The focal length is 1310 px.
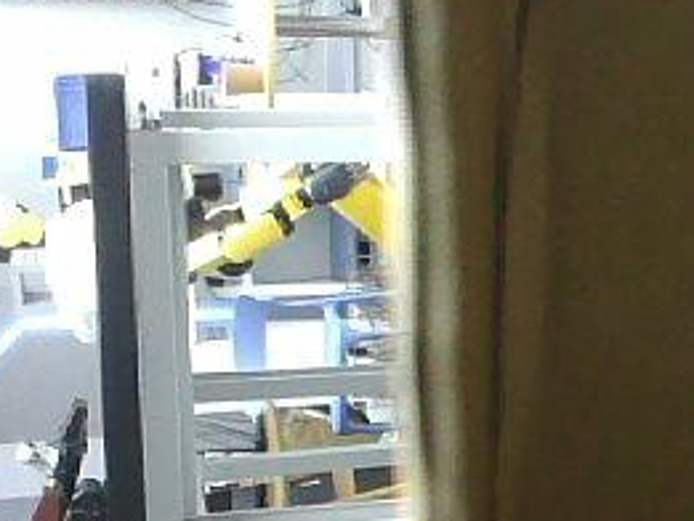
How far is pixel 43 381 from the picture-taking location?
6783 mm

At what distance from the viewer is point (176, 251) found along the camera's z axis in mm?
1781

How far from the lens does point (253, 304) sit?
5140 millimetres

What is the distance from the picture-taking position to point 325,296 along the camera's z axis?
5.25 m

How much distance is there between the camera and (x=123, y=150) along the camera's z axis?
1726 millimetres

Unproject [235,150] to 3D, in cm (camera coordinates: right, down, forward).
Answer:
(-14.8, -14.7, 178.6)

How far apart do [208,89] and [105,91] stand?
1.83 metres

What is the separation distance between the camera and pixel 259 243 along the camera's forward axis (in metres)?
3.56

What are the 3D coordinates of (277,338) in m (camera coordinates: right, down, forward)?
(-0.280, 0.321, 5.381)

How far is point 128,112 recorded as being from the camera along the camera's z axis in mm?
1735

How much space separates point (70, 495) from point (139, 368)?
0.47 m

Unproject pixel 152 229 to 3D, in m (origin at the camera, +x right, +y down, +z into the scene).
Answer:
(-0.253, -0.039, 1.759)

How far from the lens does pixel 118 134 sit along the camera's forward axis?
5.642ft

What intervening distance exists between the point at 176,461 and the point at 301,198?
1780mm

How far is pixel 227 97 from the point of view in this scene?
352.5cm
